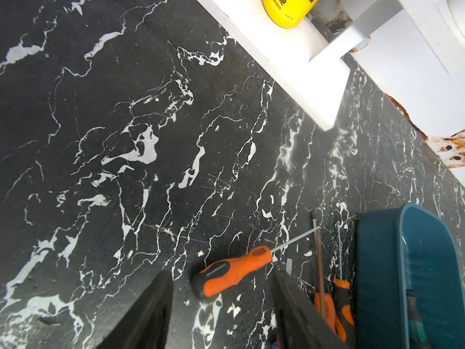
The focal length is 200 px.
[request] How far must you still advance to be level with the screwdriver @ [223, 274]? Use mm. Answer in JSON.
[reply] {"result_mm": 67}
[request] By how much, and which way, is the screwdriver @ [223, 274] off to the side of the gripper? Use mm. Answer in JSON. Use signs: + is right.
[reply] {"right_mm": -1}
